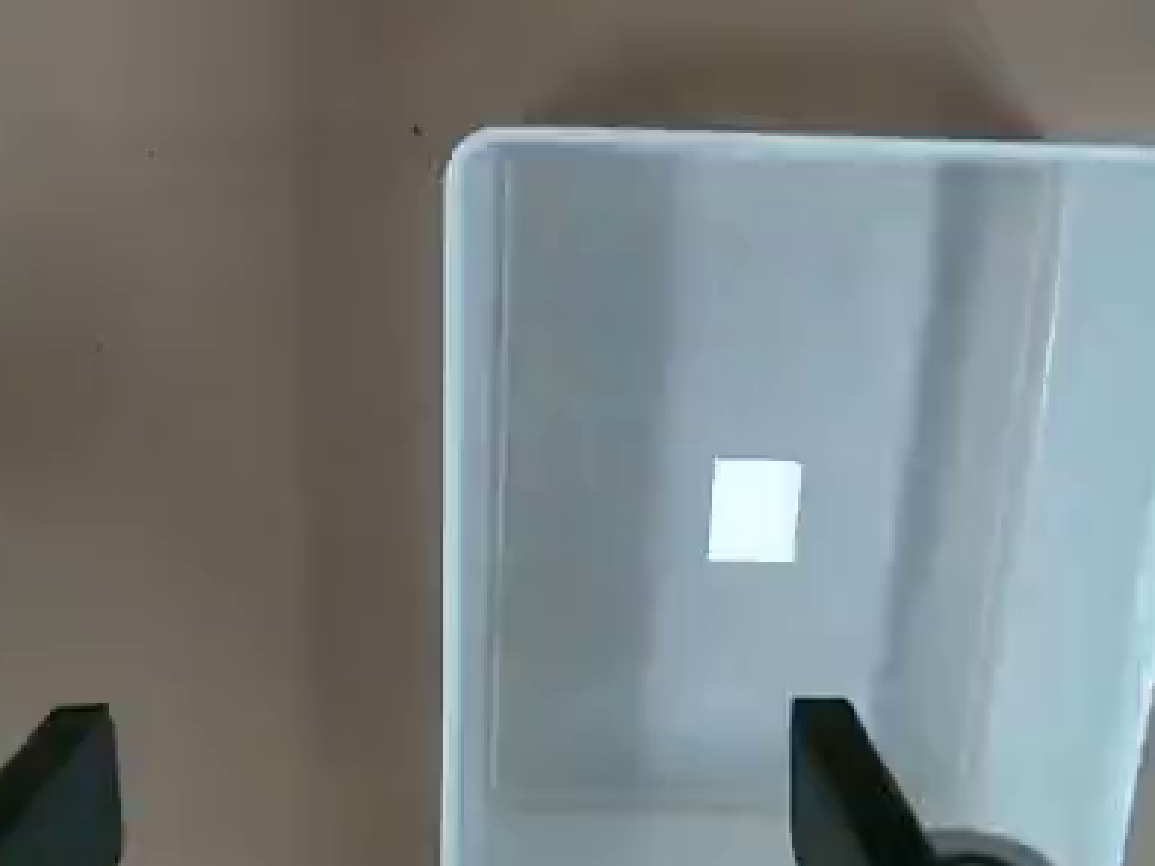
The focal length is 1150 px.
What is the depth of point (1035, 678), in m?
0.463
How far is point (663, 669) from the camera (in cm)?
48.7
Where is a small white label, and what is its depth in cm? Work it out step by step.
Pixel: (754, 492)
Edges: (754, 459), (754, 560)
Size in pixels = 560 - 459 = 101 px
True size ≈ 4.3 cm
Distance from the camera = focal length * true size / size in pixels = 1150 * 4.3 / 101 = 49.0 cm
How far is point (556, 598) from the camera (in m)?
0.479
